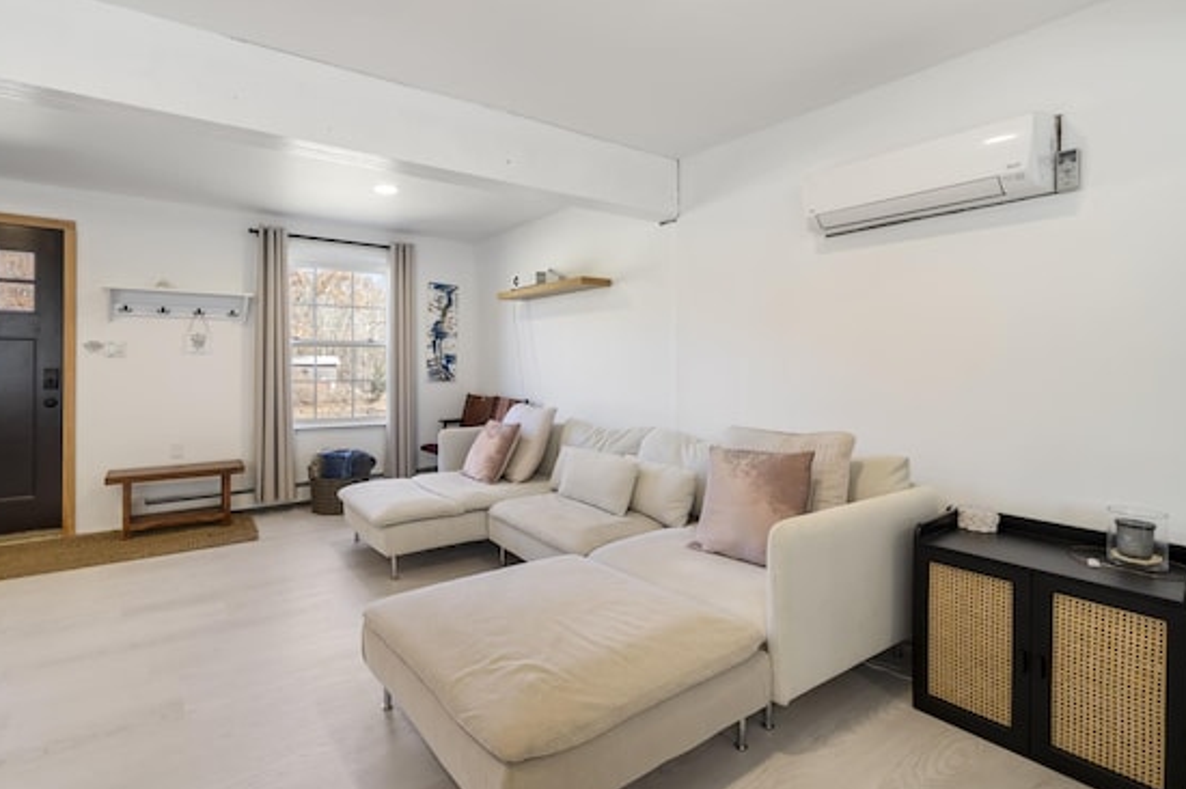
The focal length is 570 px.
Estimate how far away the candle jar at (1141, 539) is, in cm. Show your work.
Endpoints: (1138, 509), (1138, 569)
Real size ≈ 18.6 cm
Apparent size = 569 - 509 = 60 px
Distance = focal length * real size / apparent size = 570 * 18.6 / 60 = 176.7 cm
